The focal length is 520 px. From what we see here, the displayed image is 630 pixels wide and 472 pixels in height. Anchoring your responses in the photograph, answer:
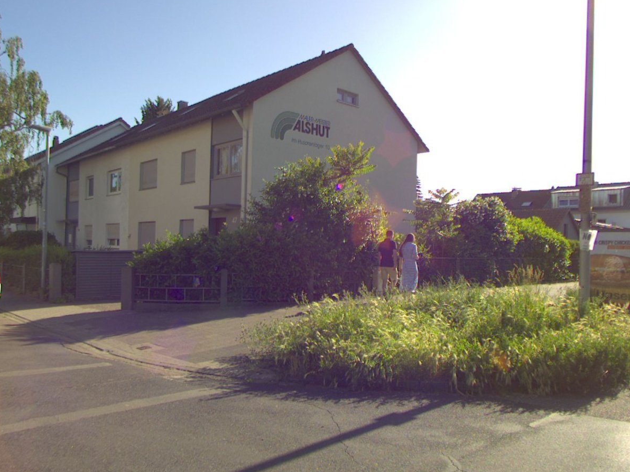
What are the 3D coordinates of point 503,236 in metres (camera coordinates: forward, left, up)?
(20.70, -6.85, -0.03)

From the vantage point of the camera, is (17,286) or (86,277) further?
(17,286)

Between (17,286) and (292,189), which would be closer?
(292,189)

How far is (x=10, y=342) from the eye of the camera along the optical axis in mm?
7650

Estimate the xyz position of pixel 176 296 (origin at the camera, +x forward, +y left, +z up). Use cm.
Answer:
(1203, 328, -139)

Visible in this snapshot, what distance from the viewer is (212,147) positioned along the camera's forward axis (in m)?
20.0

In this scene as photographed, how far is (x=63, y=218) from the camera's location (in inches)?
1167

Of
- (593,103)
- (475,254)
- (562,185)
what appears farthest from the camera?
(562,185)

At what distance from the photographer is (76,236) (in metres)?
30.5

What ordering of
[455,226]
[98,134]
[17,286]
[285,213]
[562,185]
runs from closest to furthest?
1. [285,213]
2. [17,286]
3. [455,226]
4. [98,134]
5. [562,185]

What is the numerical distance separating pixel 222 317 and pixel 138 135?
14878 mm

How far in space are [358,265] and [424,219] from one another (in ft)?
14.1

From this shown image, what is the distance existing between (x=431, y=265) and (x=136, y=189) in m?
14.4

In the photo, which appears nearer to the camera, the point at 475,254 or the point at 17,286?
the point at 17,286

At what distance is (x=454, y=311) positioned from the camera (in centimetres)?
888

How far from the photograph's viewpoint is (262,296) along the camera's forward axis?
1230cm

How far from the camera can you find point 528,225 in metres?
22.7

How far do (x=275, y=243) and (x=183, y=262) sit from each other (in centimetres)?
222

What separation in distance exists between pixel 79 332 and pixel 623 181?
7382 centimetres

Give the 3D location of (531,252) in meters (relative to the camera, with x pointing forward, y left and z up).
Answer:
(23.03, -8.70, -0.67)

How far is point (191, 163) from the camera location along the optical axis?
21.2m

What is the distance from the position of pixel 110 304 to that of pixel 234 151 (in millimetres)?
8666

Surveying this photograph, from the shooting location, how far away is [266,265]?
1235 cm
